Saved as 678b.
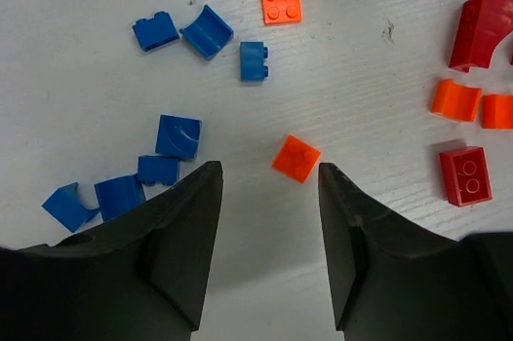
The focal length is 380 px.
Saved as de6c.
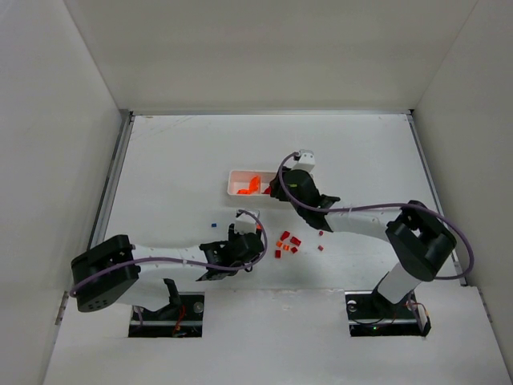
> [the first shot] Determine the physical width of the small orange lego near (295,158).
16 millimetres
